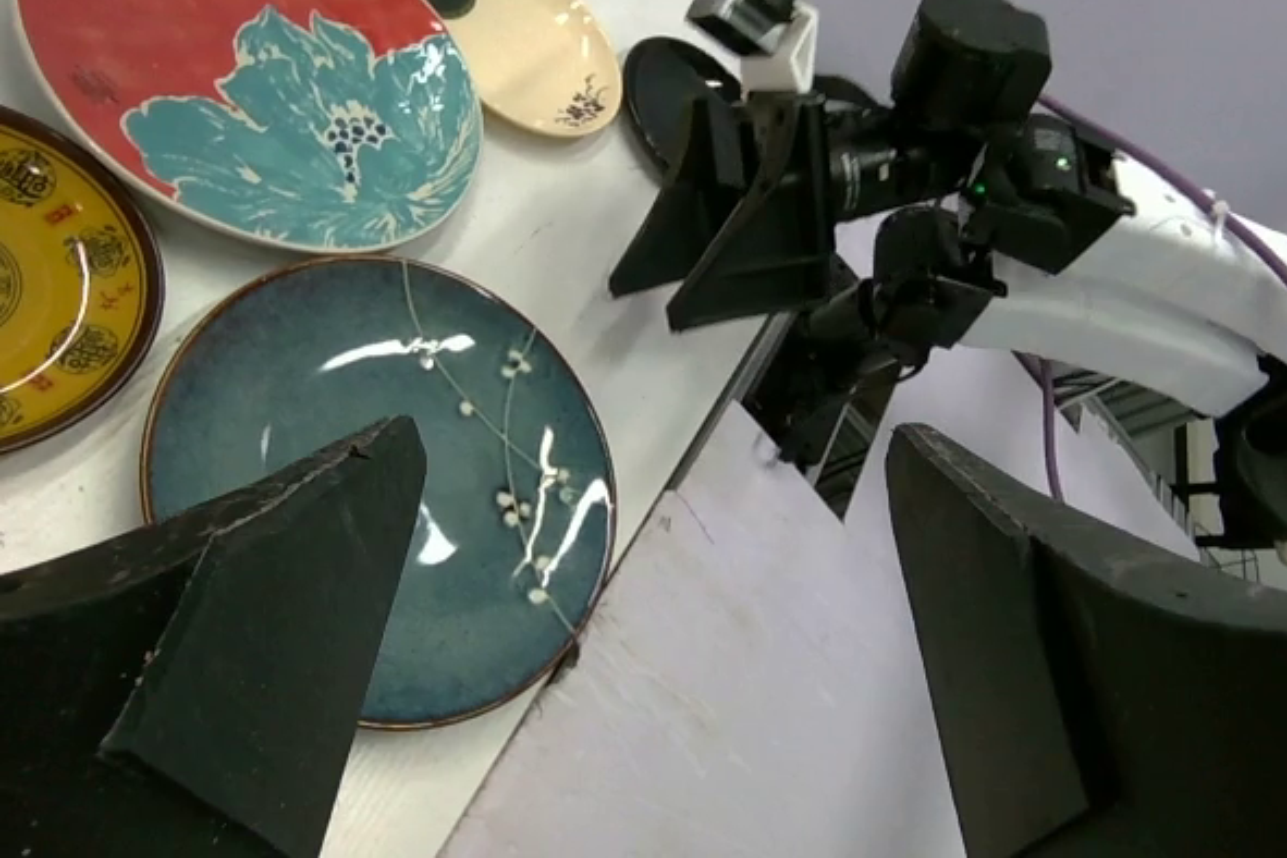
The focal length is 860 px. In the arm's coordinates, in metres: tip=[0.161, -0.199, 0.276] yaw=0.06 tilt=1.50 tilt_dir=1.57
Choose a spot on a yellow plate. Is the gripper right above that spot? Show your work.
Yellow plate: pixel (79, 258)
Going straight down, the gripper lands at: (236, 686)
Offset right in the picture ≈ -0.105 m
Offset up in the picture ≈ 0.149 m
Picture right, in the arm's axes = (cos(yaw), sin(yaw)) = (cos(0.06), sin(0.06)) = (0.998, 0.060)
Picture up, in the arm's axes = (-sin(yaw), cos(yaw)) = (-0.060, 0.998)
Move = offset right * picture right + offset up * picture up = -0.105 * (0.998, 0.060) + 0.149 * (-0.060, 0.998) = (-0.114, 0.142) m
Goal = tip + move = (0.161, -0.199) + (-0.114, 0.142) = (0.047, -0.057) m
Length of the move = sqrt((-0.114)^2 + 0.142^2) = 0.182 m
Lined up (within 0.02 m)? 0.182 >= 0.02, so no
